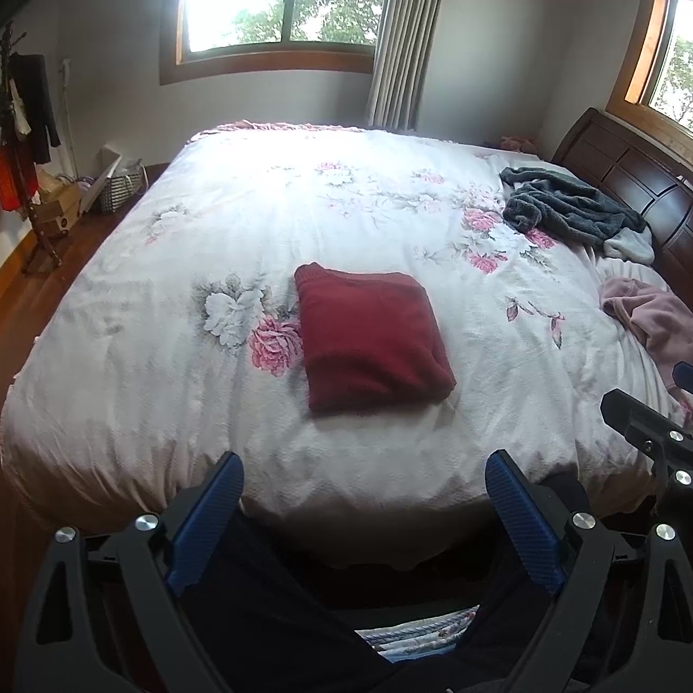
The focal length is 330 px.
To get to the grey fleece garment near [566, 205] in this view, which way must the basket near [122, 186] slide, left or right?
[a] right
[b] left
a
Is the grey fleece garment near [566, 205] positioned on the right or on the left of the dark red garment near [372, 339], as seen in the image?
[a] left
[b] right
b
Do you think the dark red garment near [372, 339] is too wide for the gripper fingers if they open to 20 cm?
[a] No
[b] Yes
b
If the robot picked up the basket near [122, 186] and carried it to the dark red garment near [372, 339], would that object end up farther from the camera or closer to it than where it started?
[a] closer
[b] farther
a
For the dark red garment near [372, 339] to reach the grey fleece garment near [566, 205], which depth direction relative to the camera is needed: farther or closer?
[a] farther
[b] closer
a
